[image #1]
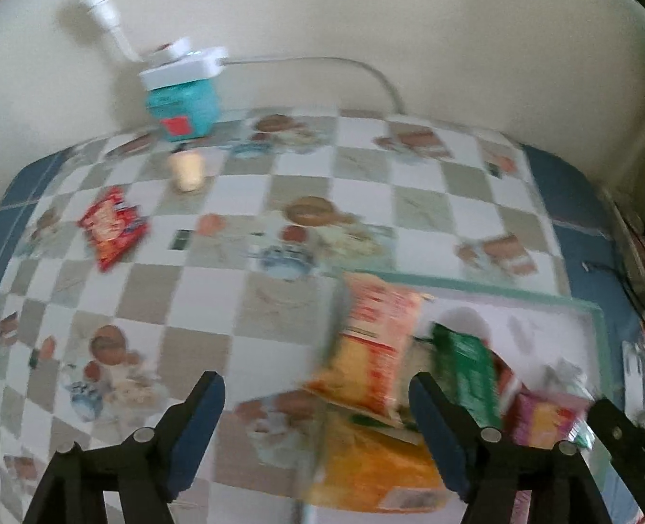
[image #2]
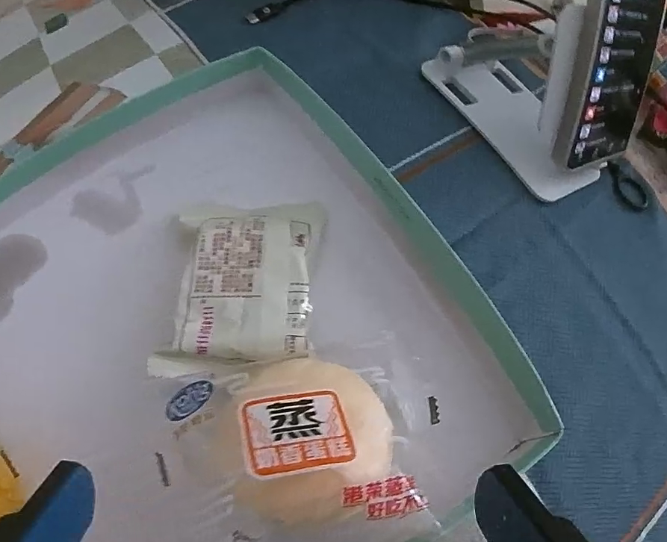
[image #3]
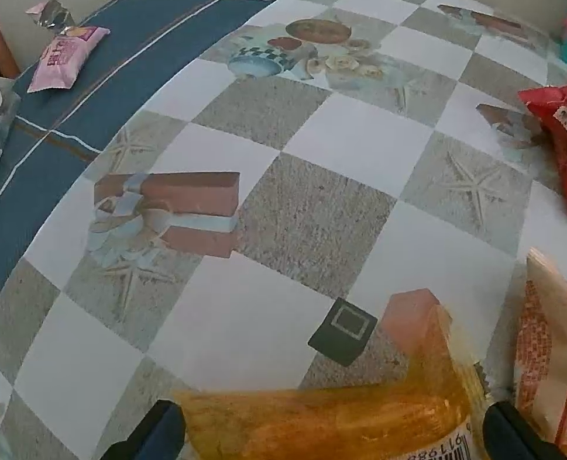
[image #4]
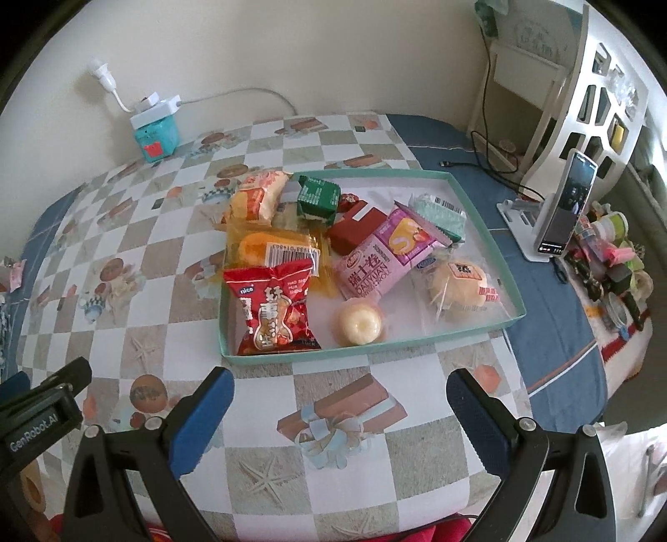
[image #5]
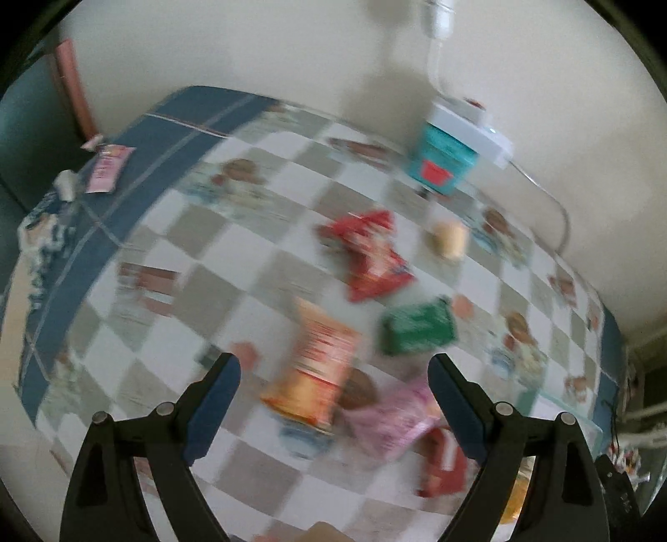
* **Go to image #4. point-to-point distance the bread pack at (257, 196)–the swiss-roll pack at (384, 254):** 0.14 meters.
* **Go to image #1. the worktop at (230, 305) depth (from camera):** 0.24 meters.
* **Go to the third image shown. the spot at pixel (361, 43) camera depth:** 0.25 meters.
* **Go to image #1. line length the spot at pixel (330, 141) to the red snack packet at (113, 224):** 0.27 meters.
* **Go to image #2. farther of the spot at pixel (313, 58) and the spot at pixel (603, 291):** The spot at pixel (313, 58).
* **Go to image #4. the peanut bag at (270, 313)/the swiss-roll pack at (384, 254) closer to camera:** The peanut bag.
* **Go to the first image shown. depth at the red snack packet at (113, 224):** 0.26 meters.
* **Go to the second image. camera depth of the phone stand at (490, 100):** 0.25 meters.
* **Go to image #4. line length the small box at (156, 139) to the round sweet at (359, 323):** 0.54 meters.
